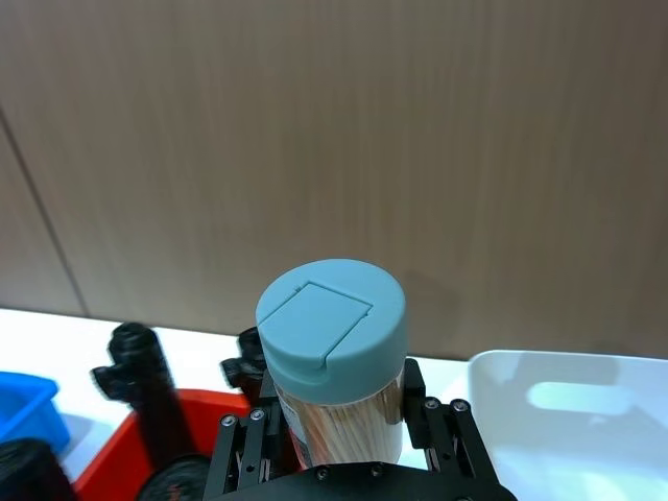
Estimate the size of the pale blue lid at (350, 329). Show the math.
Actual size ≈ 4.1 cm
Edges: (260, 335), (405, 327)
Apparent size = √((405 - 260)² + (335 - 327)²) = 145 px
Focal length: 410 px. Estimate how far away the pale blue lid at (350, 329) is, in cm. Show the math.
Distance = focal length × actual size / apparent size = 410 × 4.1 / 145 = 11.6 cm
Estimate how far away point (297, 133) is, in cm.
41.5
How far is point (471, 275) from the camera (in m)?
0.438
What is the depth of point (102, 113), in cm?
46.6
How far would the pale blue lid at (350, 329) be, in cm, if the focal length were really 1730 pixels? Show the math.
Distance = focal length × actual size / apparent size = 1730 × 4.1 / 145 = 48.9 cm
